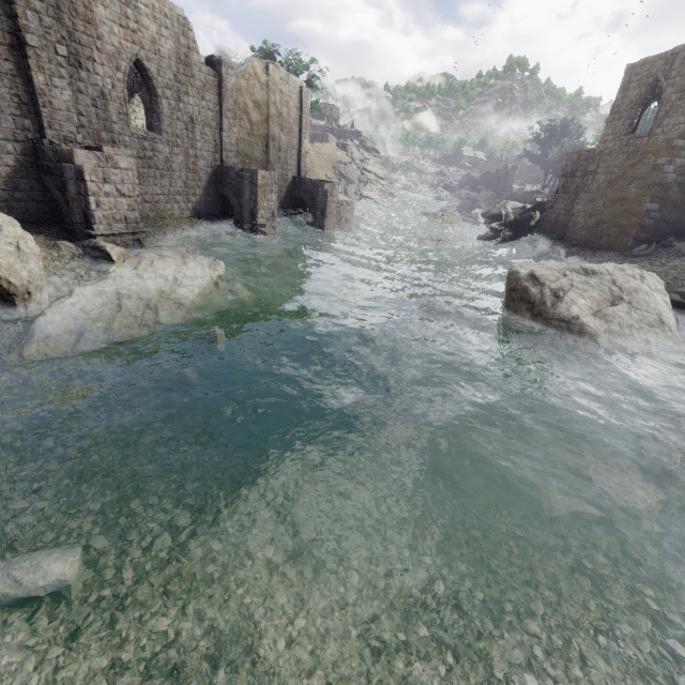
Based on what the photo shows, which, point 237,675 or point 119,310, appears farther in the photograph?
point 119,310

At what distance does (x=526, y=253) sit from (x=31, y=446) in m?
29.2

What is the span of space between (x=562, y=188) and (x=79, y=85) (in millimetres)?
33674

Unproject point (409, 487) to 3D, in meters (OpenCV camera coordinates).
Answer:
(1.39, 3.01, 7.11)

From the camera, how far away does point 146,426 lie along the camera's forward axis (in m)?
7.34

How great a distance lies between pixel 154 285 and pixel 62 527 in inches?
318

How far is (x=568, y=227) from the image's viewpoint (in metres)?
26.9

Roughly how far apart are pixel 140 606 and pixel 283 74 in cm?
3091

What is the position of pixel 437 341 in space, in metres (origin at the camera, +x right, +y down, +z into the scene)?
(3.64, -0.02, 13.17)

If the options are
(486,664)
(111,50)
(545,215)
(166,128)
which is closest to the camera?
(486,664)

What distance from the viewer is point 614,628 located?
197 inches

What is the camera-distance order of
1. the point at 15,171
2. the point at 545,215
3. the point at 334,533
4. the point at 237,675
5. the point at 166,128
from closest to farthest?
the point at 237,675 → the point at 334,533 → the point at 15,171 → the point at 166,128 → the point at 545,215

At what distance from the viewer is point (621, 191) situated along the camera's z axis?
22625 millimetres

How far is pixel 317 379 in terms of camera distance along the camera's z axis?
10125mm

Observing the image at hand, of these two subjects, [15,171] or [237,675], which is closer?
[237,675]

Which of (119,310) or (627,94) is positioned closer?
(119,310)

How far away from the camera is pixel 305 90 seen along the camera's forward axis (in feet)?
90.7

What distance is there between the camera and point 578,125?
5916 centimetres

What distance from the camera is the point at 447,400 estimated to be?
10109 millimetres

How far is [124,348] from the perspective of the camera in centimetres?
939

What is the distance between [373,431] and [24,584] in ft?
21.0

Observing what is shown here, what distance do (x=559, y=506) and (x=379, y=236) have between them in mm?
26026

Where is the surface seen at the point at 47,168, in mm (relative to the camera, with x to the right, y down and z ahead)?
(-11280, -6653, 13102)
